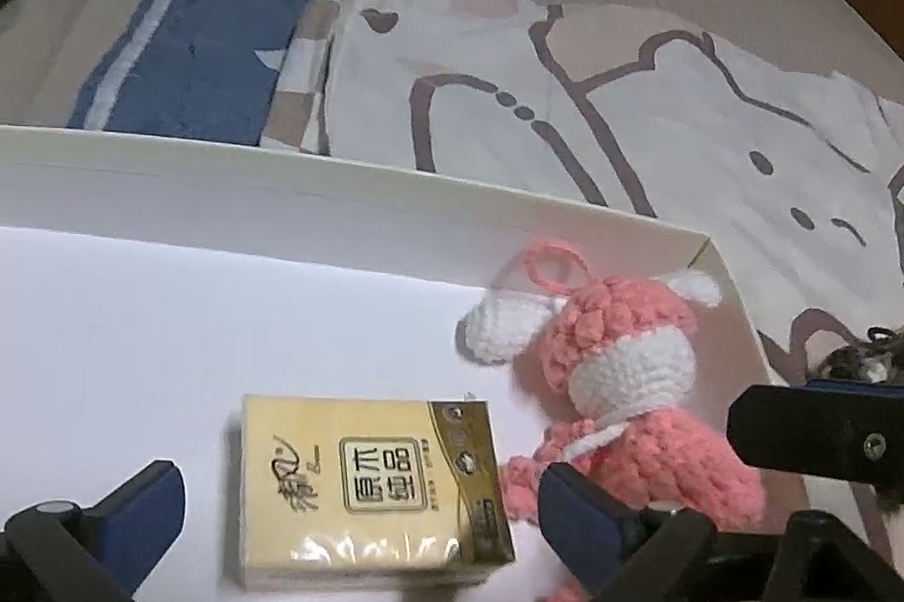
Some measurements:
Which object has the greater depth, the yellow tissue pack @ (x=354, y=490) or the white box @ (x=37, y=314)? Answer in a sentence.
Looking at the yellow tissue pack @ (x=354, y=490) and the white box @ (x=37, y=314), the one further back is the white box.

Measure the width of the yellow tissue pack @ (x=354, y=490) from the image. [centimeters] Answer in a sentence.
To fit around the yellow tissue pack @ (x=354, y=490), the fingers should spread 7.0 centimeters.

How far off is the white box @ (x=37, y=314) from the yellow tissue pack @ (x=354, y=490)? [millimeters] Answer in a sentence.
The Euclidean distance from the yellow tissue pack @ (x=354, y=490) to the white box @ (x=37, y=314) measures 131 millimeters.

